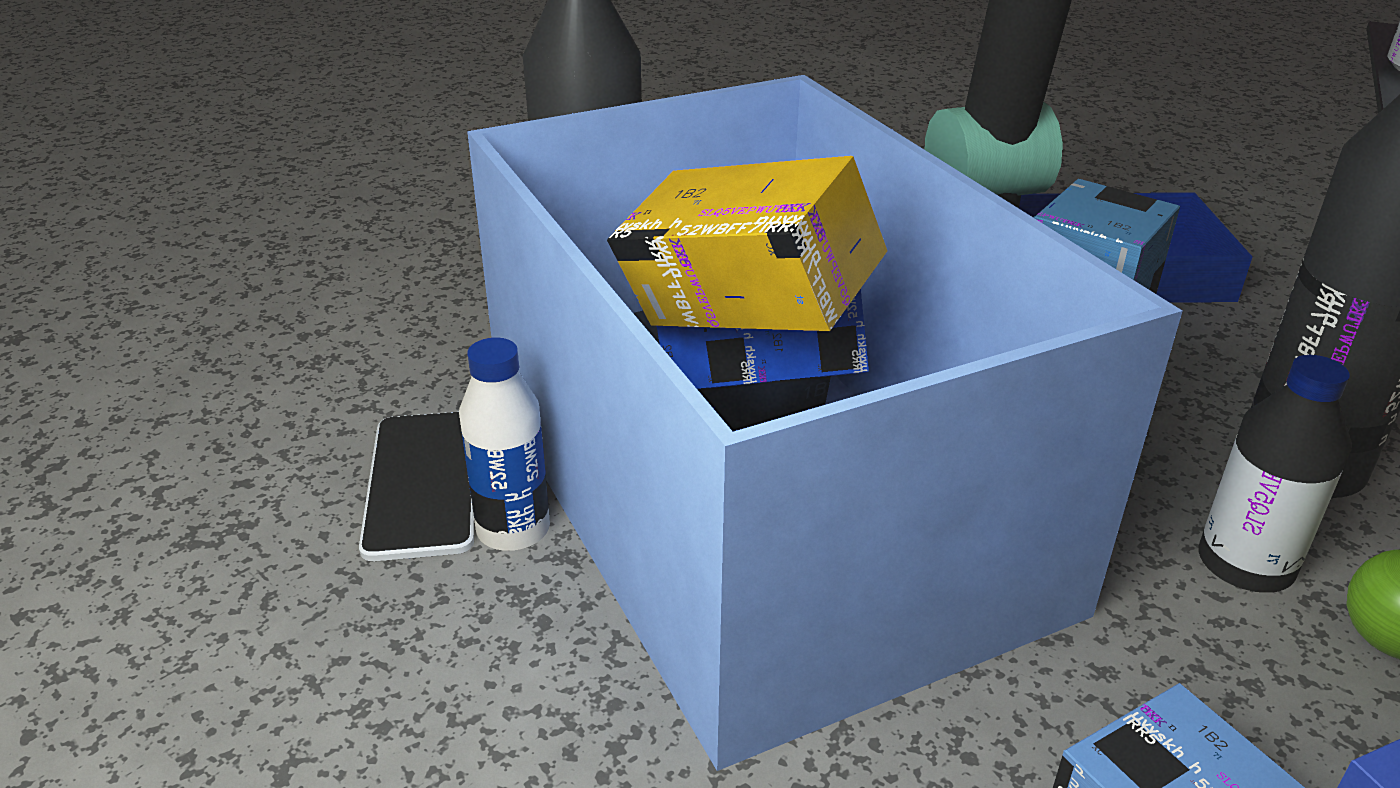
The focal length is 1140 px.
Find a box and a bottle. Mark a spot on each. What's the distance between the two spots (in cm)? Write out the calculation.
Box: at (752, 245), depth ≈ 61.0 cm
Bottle: at (503, 449), depth ≈ 70.0 cm
Gap across the image ≈ 18.7 cm
Depth gap = 70.0 − 61.0 = 9.0 cm
Distance = √(gap across the image² + depth gap²) = √(18.7² + 9.0²) = 20.8 cm
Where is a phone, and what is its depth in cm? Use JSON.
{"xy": [417, 490], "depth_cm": 78.4}
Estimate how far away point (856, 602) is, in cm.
58.4
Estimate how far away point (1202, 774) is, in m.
0.563
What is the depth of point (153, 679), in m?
0.658
